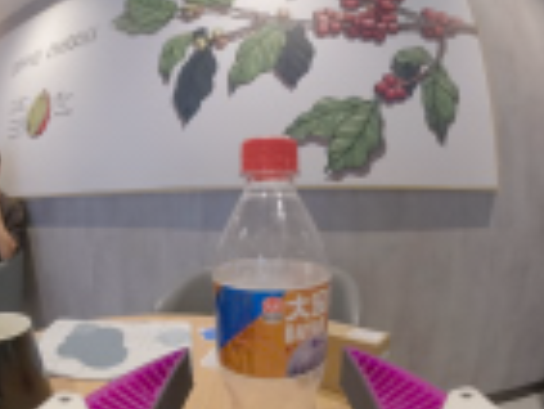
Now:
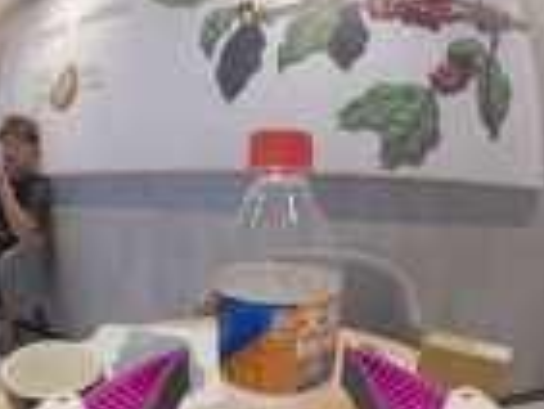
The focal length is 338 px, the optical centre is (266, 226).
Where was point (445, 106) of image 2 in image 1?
[390, 115]
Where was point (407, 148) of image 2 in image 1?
[352, 159]
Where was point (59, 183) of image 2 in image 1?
[35, 205]
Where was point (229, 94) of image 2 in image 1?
[184, 117]
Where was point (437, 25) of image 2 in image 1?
[382, 37]
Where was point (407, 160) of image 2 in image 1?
[352, 170]
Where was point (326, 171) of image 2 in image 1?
hidden
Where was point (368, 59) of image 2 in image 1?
[313, 76]
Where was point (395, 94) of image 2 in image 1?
[340, 108]
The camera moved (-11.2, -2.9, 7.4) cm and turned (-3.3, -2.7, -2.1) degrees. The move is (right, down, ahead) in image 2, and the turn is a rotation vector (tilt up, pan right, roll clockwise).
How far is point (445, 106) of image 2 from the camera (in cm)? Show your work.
In image 1: (390, 115)
Lens distortion: too large to triangulate
Estimated depth ≈ 103.8 cm
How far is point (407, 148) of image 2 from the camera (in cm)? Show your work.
In image 1: (352, 159)
Lens distortion: too large to triangulate
Estimated depth ≈ 109.6 cm
